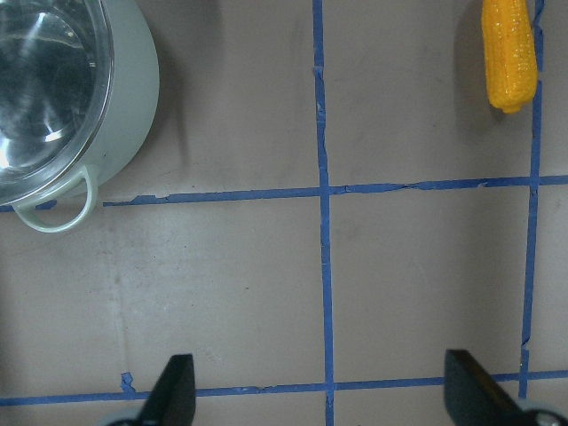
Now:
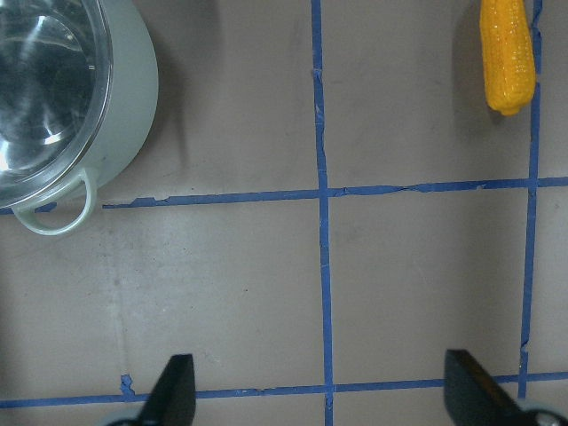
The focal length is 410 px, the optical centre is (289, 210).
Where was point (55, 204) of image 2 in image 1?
[55, 202]
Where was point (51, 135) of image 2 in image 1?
[51, 132]
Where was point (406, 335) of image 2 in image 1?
[406, 334]
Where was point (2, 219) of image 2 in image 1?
[2, 217]
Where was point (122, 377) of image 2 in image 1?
[123, 375]
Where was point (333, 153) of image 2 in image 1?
[334, 151]
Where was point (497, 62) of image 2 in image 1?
[499, 60]
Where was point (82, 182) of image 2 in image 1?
[82, 179]
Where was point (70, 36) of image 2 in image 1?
[71, 33]
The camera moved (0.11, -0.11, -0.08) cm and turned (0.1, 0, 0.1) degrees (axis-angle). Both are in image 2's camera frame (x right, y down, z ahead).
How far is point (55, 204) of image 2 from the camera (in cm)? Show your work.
Match in image 1: (55, 202)
Lens distortion: small
Without the rotation = (55, 202) rotated by (-0.1, 0, -0.1) degrees = (55, 203)
Disparity in y = 203 - 204 = -1 px, too small to triangulate
Depth: about 45.8 cm
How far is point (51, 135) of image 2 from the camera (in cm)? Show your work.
Match in image 1: (51, 132)
Lens distortion: small
Without the rotation = (51, 132) rotated by (-0.1, 0, -0.1) degrees = (51, 133)
Disparity in y = 133 - 135 = -2 px, too small to triangulate
Depth: about 39.1 cm
